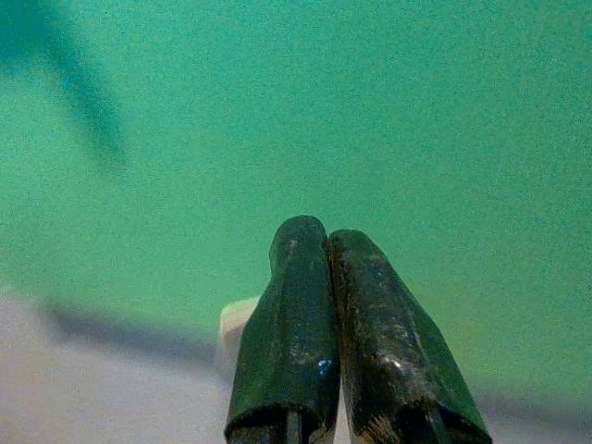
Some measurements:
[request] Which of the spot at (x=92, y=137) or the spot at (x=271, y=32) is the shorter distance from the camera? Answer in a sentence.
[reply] Checking the spot at (x=92, y=137) against the spot at (x=271, y=32), the one with less depth is the spot at (x=271, y=32).
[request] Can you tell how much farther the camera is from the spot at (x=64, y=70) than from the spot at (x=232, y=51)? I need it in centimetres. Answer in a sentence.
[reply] The depth of the spot at (x=64, y=70) exceeds that of the spot at (x=232, y=51) by 2.3 centimetres.
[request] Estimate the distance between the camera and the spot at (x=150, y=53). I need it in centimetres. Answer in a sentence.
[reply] The distance between the lens and the spot at (x=150, y=53) is 16.4 centimetres.
